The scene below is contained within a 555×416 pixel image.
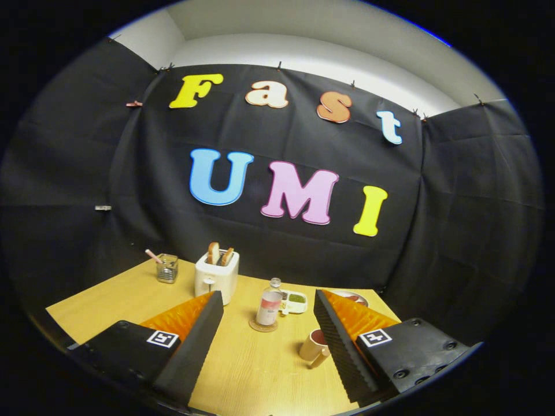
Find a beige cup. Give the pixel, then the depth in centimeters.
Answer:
[314,346], 30.1 centimeters

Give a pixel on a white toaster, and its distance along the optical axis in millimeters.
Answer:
(215, 277), 505 millimeters

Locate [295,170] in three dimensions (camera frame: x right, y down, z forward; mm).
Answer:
(90, -214, 911)

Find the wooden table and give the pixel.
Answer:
(250, 370)

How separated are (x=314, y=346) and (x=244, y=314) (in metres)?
0.28

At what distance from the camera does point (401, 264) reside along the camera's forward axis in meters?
0.97

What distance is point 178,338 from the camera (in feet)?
0.20

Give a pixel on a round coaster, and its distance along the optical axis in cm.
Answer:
[262, 328], 44.0 cm

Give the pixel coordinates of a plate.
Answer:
(355, 298)

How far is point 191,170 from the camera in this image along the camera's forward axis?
2.824 ft

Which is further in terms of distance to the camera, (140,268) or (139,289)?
(140,268)

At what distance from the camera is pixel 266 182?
35.34 inches

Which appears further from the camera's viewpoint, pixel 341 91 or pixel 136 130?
pixel 341 91

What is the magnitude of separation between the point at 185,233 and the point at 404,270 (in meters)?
1.29

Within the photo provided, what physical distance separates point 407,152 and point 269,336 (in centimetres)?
135.0

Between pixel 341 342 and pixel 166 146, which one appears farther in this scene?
pixel 166 146

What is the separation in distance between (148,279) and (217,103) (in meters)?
1.05

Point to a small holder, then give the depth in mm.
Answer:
(167,268), 585 mm

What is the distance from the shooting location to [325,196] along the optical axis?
0.92 meters

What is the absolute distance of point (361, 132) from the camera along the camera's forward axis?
960mm

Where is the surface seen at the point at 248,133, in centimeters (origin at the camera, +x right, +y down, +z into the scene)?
(-14.4, -43.7, 89.4)

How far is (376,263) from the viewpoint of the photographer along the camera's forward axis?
38.23 inches

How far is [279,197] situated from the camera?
0.90 metres
